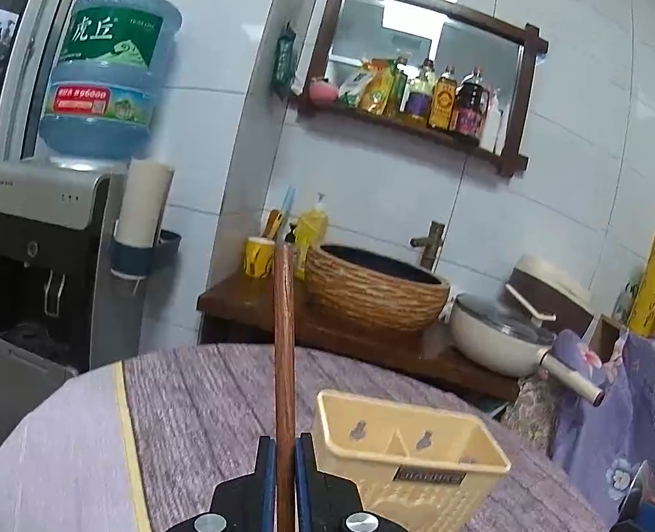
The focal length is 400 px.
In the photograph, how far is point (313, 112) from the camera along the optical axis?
1.239 metres

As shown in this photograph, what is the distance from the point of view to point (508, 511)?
1.321 feet

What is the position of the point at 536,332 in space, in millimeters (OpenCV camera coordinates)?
(512, 137, 877)

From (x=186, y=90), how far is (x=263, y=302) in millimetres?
557

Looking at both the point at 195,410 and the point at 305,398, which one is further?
the point at 305,398

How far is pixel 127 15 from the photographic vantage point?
24.50 inches

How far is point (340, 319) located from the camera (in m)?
0.943

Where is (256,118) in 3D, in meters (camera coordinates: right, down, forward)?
(-0.170, -0.385, 0.977)

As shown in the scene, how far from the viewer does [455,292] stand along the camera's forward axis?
1291 millimetres

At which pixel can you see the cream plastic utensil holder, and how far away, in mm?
(408,461), 223 mm

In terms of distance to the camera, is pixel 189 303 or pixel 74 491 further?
pixel 189 303

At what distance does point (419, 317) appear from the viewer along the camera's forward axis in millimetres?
927

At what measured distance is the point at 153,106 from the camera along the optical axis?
80.0cm

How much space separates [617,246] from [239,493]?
1580mm

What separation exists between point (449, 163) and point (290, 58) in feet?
1.924

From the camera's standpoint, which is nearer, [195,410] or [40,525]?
[40,525]

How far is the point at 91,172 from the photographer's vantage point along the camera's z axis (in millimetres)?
651

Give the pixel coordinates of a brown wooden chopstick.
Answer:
(284,362)

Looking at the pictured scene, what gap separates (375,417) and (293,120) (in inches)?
44.78
